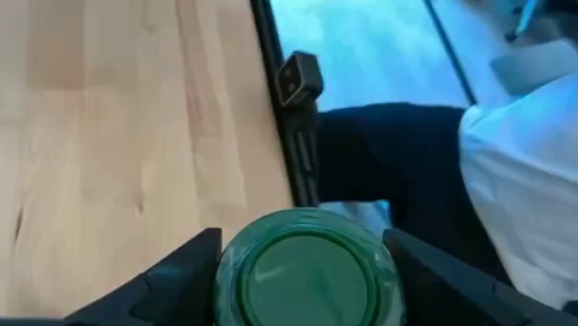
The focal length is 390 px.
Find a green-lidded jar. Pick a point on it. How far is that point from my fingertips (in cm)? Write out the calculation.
Where the fingertips would meet: at (294, 246), depth ≈ 11.0 cm
Green-lidded jar: at (309, 300), depth ≈ 8.1 cm
Ahead = object depth − fingertip depth = 8.1 − 11.0 = -2.9 cm
Right of the fingertips ≈ 0.0 cm
Down from the fingertips ≈ 0.6 cm
Straight-line distance = √(ahead² + right² + down²) = √((-2.9)² + 0.0² + 0.6²) = 3.0 cm
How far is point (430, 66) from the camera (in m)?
2.002
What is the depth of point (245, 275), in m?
0.084
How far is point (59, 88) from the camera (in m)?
0.338
